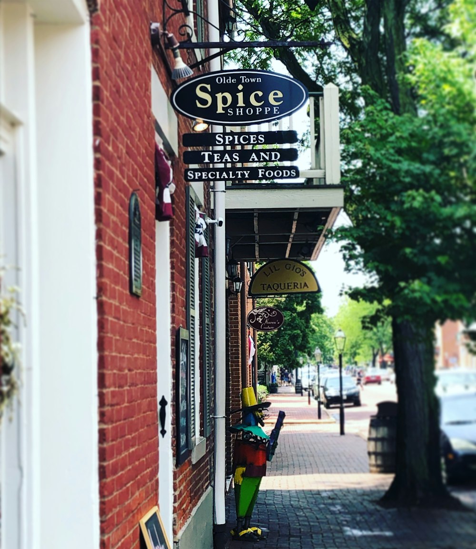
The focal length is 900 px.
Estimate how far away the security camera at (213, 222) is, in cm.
811.7
